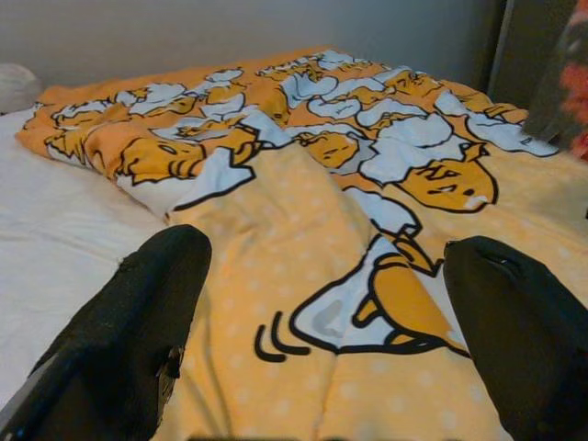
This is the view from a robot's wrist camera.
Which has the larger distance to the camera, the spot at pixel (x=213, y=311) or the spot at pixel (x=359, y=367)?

the spot at pixel (x=213, y=311)

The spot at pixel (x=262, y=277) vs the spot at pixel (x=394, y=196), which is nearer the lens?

the spot at pixel (x=262, y=277)

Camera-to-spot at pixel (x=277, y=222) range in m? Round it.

0.38 m

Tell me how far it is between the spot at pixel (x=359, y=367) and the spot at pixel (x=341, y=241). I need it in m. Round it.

0.13 m

